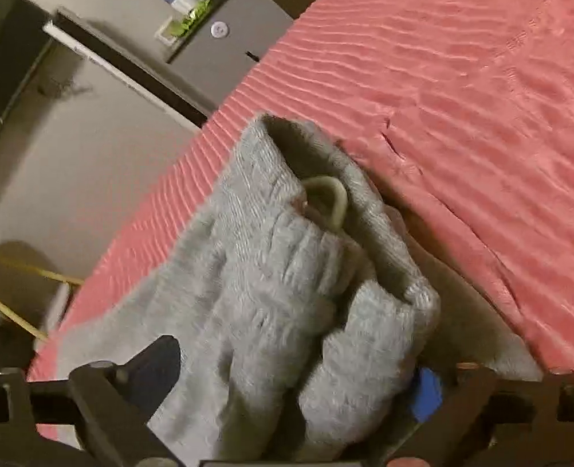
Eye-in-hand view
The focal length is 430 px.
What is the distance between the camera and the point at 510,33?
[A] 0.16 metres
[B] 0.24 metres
B
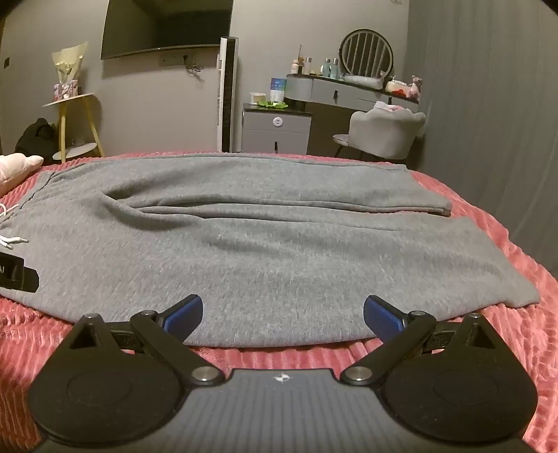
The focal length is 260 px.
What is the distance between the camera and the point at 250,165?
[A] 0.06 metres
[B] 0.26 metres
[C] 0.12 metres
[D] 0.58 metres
D
